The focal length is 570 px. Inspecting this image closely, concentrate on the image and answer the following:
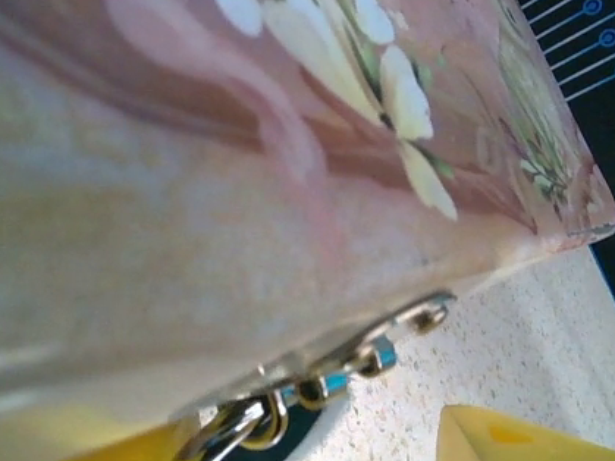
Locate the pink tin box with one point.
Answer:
(135, 137)

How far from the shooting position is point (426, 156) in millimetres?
76

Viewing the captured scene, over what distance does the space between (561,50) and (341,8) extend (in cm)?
59.6

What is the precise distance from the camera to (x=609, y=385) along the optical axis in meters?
0.398

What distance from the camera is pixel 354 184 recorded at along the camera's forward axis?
6.2 cm

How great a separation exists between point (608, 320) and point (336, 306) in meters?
0.490

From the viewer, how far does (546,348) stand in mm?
327

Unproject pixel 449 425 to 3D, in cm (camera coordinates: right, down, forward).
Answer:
(2.1, 2.9, 8.6)

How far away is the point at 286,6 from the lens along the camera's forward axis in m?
0.067

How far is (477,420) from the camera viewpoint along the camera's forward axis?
0.082 metres

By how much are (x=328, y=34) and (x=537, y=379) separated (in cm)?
27.5

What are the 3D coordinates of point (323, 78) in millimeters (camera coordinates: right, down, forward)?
(2, -18, 67)

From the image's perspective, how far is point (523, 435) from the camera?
3.07 inches

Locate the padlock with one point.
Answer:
[275,457]

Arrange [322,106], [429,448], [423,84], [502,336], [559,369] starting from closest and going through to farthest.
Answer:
1. [322,106]
2. [423,84]
3. [429,448]
4. [502,336]
5. [559,369]

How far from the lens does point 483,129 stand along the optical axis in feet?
0.309

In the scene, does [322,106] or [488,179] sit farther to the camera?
[488,179]

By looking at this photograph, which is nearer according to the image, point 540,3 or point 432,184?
point 432,184

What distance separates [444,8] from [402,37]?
25mm
